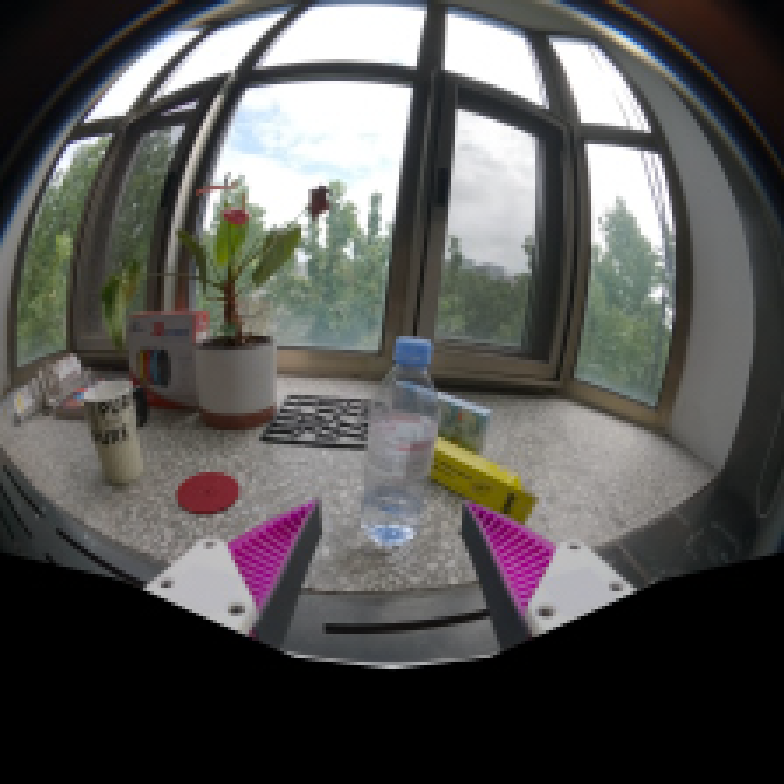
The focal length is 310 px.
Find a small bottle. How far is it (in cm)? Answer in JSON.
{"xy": [404, 411], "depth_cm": 25.3}
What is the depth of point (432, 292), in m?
0.791
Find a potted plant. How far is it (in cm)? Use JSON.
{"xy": [236, 369], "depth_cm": 47.5}
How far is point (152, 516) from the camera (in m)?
0.253
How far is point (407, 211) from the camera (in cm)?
78.5
